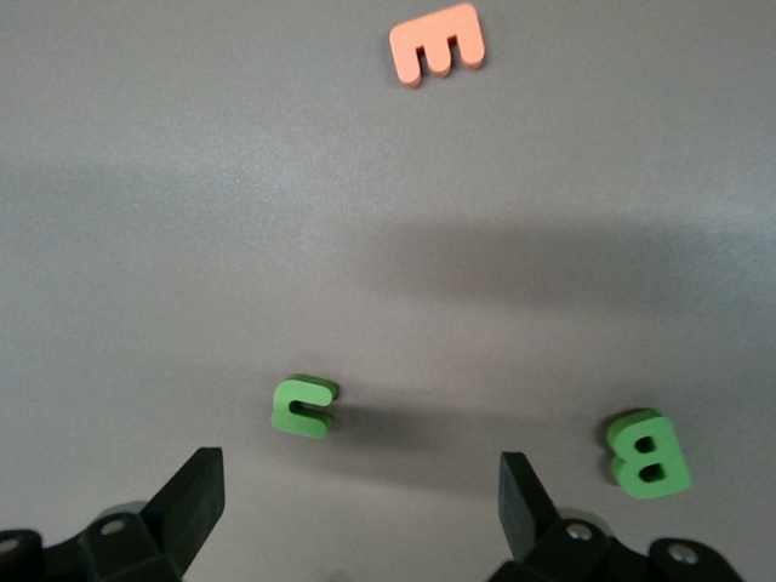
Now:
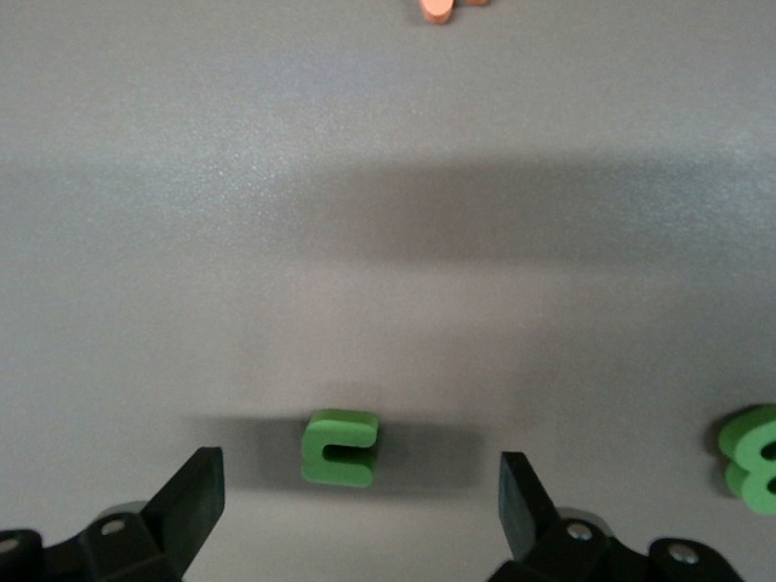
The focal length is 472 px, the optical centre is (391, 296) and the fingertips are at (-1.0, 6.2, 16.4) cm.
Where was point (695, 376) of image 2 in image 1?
[594, 383]
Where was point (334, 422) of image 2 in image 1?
[301, 383]
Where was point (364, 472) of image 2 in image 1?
[320, 426]
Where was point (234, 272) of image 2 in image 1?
[238, 257]
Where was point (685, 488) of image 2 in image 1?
[579, 472]
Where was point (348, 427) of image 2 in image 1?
[312, 388]
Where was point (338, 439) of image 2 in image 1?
[302, 396]
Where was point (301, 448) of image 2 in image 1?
[272, 400]
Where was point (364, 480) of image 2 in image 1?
[319, 433]
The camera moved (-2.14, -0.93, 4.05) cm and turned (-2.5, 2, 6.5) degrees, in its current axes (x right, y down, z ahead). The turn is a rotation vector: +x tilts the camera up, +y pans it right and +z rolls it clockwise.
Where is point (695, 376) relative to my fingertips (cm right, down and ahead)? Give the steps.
Match in image 1: (594, 383)
Lens distortion: small
Corrected for the turn = (594, 383) rotated by (2.5, -2, -6.5) degrees = (581, 339)
Parallax in x = 581 - 695 = -114 px
Pixels from centre = 581 - 391 = 190 px
Depth = (focal length * move right - pixels from centre * move ahead) / parallax = (472 * (-2.14) - 190 * 4.05) / (-114) = (-1010.08 - 769.5) / (-114) = -1779.58 / (-114) = 15.6 cm
Right of the camera: about 10.2 cm
Down from the camera: about 2.7 cm
Offset = (right, down, depth) - fingertips = (10.2, 2.7, 15.6) - (-1.0, 6.2, 16.4) = (11.2, -3.5, -0.8) cm
Would the fingertips close on that exact spot? no
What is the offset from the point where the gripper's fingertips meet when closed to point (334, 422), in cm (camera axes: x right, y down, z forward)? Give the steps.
Match in image 1: (301, 383)
Lens distortion: small
Corrected for the turn = (301, 383) rotated by (2.5, -2, -6.5) degrees = (294, 373)
Parallax in y = 373 - 422 = -49 px
Pixels from centre = 373 - 296 = 77 px
Depth = (focal length * move down - pixels from centre * move ahead) / parallax = (472 * (-0.93) - 77 * 4.05) / (-49) = (-438.96 - 311.85) / (-49) = -750.81 / (-49) = 15.3 cm
Right of the camera = (x - centre x) * depth / focal length = (334 - 391) * 15.3 / 472 = -1.8 cm
Down from the camera = (y - centre y) * depth / focal length = (422 - 296) * 15.3 / 472 = 4.1 cm
Offset = (right, down, depth) - fingertips = (-1.8, 4.1, 15.3) - (-1.0, 6.2, 16.4) = (-0.8, -2.1, -1.1) cm
Would the fingertips close on that exact spot? no
